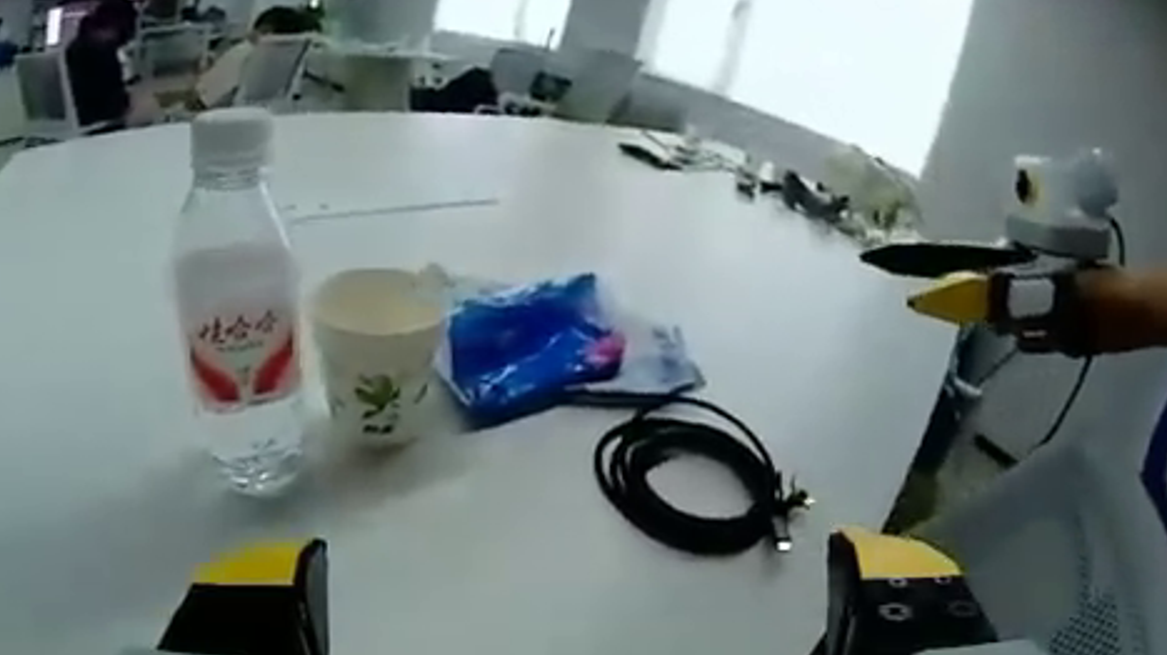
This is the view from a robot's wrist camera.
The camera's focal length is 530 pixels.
Let me know the length of the paper cup located at <373, 353>. Report lengths in centimetres. Roughly is fine. Tell me briefly.
Answer:
It measures roughly 10 cm.
Estimate how far the blue packet located at <536, 343> lies from the paper cup located at <373, 353> in the physical scene. Report lengths in centimetres. Roughly is fine. Tell me briefly.
Answer:
About 14 cm.
hey which is further back, the blue packet located at <536, 343> or the paper cup located at <373, 353>
Tell me briefly.
Answer:
The more distant is the blue packet.
